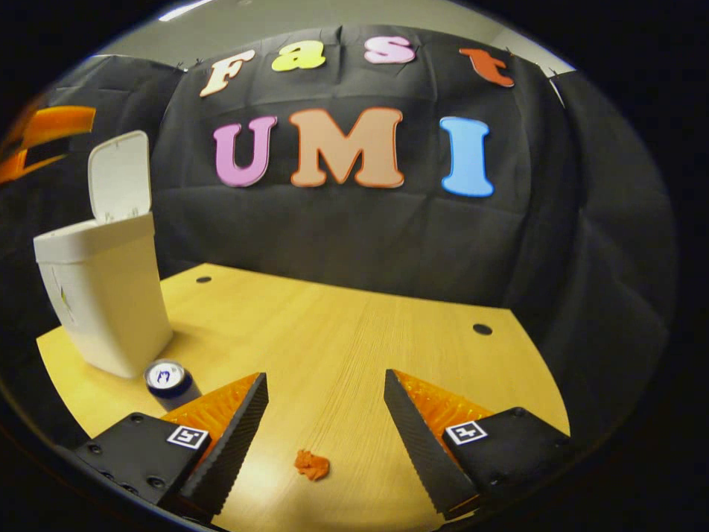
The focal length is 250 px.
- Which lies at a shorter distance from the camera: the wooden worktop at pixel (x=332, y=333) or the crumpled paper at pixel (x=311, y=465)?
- It's the crumpled paper.
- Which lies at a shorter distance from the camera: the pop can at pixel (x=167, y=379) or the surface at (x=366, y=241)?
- It's the pop can at pixel (x=167, y=379).
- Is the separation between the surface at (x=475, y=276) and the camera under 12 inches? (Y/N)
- N
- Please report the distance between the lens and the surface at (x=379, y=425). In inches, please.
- Depth: 9.7 inches.
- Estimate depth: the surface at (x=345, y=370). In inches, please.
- About 14.0 inches.
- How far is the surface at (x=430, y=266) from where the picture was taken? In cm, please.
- It's about 74.2 centimetres away.
